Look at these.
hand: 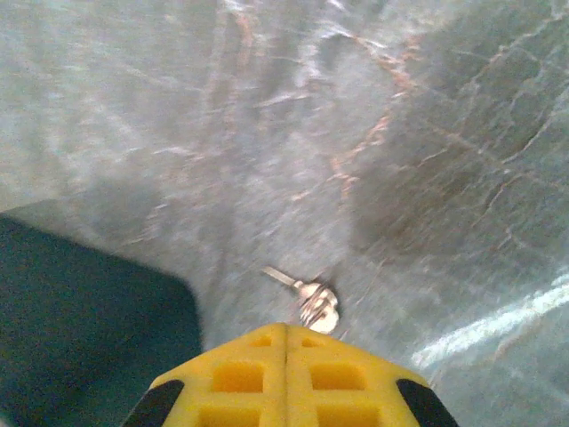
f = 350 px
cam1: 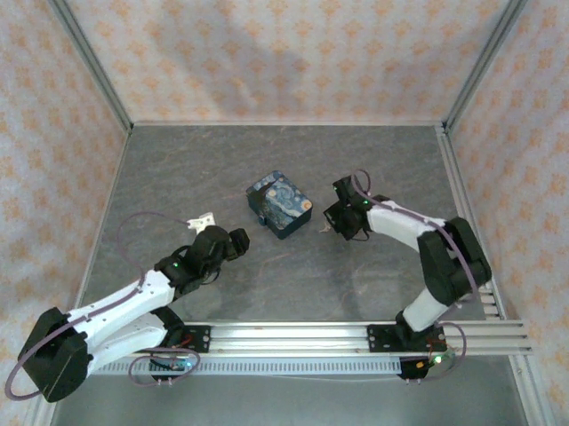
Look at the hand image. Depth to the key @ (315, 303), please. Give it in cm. The depth is 12.6 cm.
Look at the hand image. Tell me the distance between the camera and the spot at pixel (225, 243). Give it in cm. Around 13.6 cm.
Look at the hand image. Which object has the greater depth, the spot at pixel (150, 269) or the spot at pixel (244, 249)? The spot at pixel (150, 269) is deeper.
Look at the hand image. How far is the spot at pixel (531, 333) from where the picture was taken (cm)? Roughly 9.5 cm.
